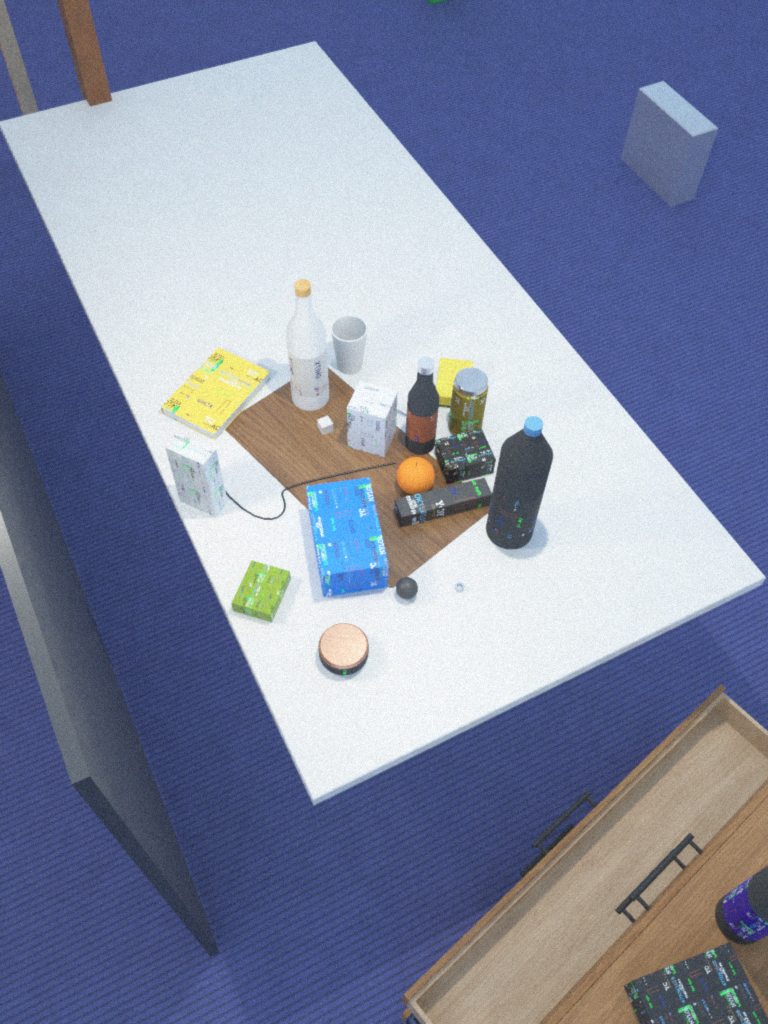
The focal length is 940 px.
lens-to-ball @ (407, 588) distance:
5.4 feet
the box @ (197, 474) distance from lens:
5.4 feet
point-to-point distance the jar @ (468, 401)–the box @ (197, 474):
1.7 feet
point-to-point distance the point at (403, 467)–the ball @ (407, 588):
0.8 feet
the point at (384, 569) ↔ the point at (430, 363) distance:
1.2 feet
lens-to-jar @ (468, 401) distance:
5.8 feet
